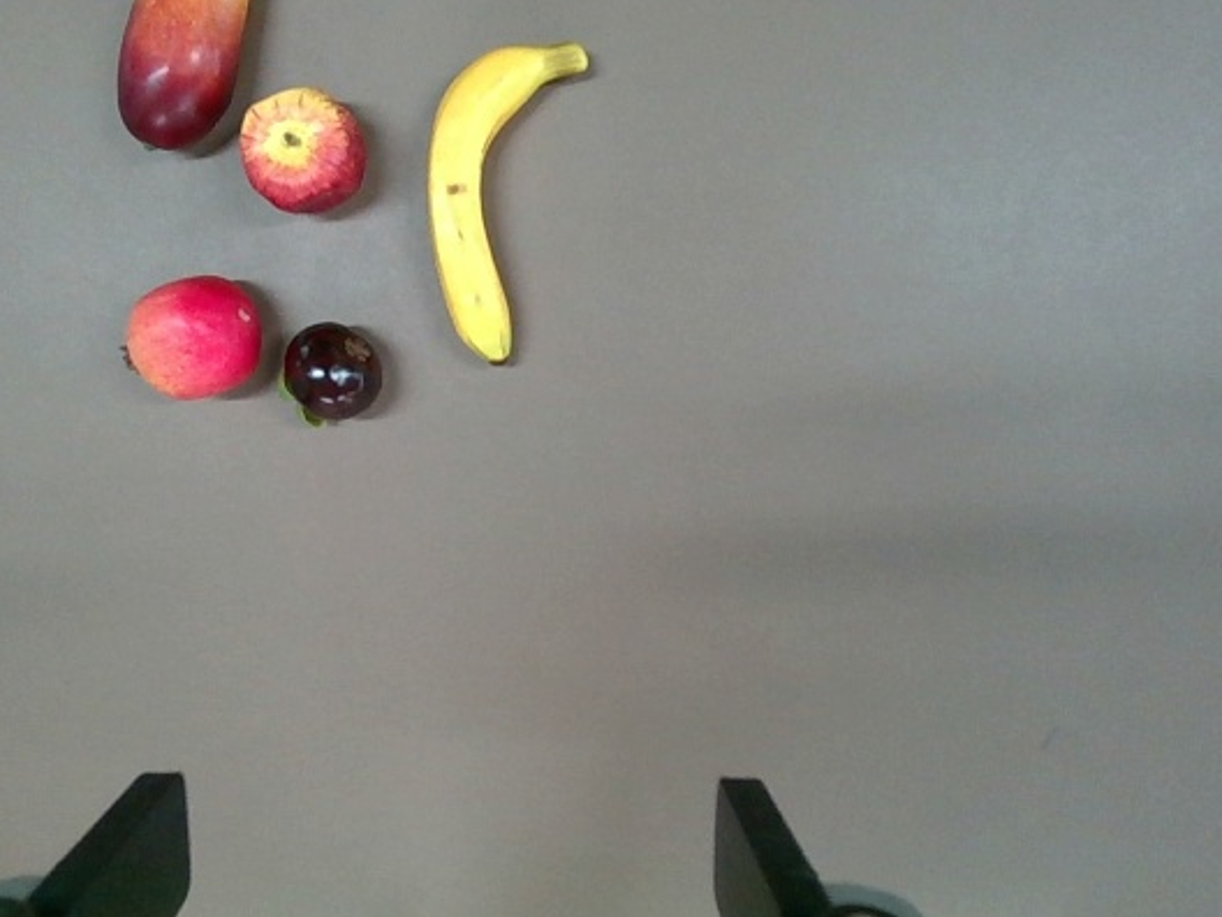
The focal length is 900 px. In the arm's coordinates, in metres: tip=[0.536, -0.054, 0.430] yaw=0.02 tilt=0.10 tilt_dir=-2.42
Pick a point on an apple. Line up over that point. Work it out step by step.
Apple: pixel (302, 140)
Spot straight below the gripper: (543, 478)
Offset right in the picture: about -0.130 m
Offset up in the picture: about 0.203 m
Picture right, in the arm's axes = (cos(yaw), sin(yaw)) = (cos(0.02), sin(0.02)) = (1.000, 0.020)
Picture up, in the arm's axes = (-sin(yaw), cos(yaw)) = (-0.020, 1.000)
Move = offset right * picture right + offset up * picture up = -0.130 * (1.000, 0.020) + 0.203 * (-0.020, 1.000) = (-0.134, 0.200) m
Goal = tip + move = (0.536, -0.054) + (-0.134, 0.200) = (0.402, 0.146) m
Length of the move = sqrt((-0.134)^2 + 0.200^2) = 0.241 m
Lined up to begin with (within 0.02 m)? 0.241 >= 0.02, so no
